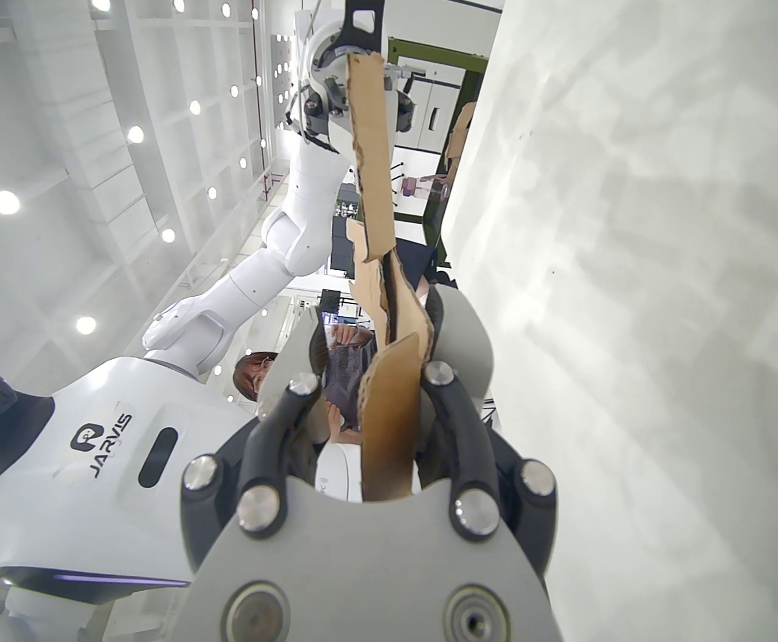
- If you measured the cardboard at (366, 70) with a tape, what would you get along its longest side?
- Around 7.3 centimeters.
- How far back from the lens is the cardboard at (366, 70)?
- Around 9.9 centimeters.
